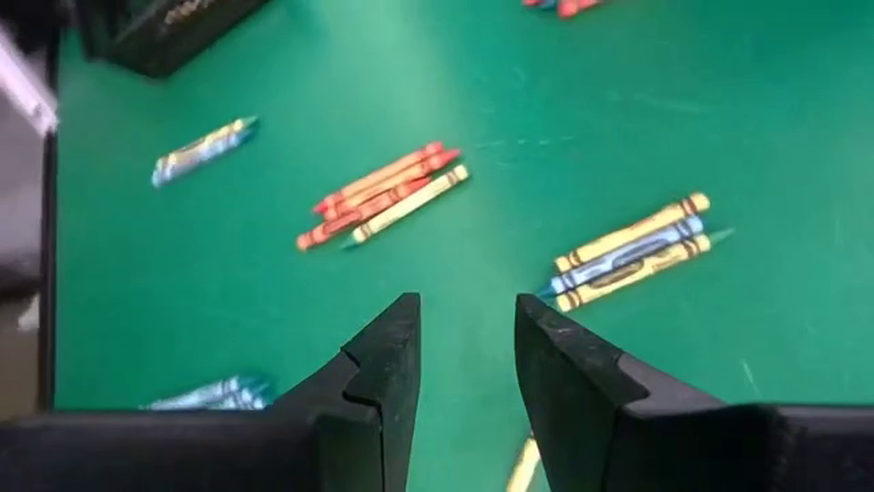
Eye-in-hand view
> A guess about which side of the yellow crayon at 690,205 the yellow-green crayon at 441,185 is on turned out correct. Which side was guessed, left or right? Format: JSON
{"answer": "left"}
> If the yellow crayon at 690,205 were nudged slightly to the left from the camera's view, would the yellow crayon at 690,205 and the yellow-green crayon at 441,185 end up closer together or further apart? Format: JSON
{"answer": "closer together"}
